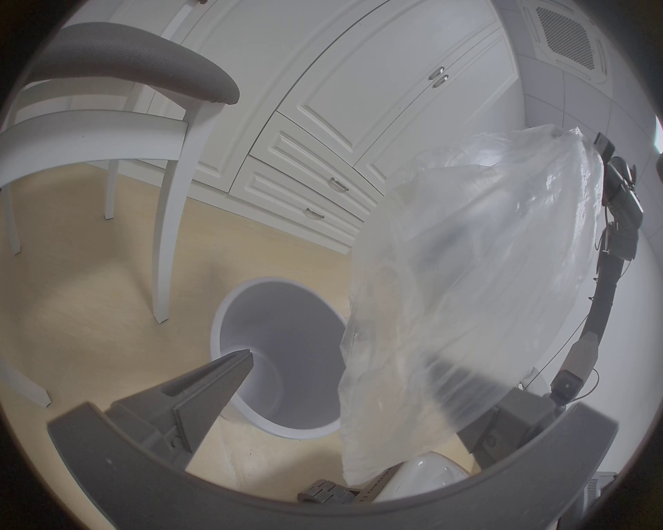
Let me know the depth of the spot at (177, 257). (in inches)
Estimated at 16.0 inches.
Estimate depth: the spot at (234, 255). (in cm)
The spot at (234, 255) sits about 56.3 centimeters away.
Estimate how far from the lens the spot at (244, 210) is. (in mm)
Around 718 millimeters.
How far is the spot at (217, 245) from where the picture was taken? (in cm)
The camera is 53.9 centimeters from the spot at (217, 245).
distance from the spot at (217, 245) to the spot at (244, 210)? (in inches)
They're about 9.8 inches apart.
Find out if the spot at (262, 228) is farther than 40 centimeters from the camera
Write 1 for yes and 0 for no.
1
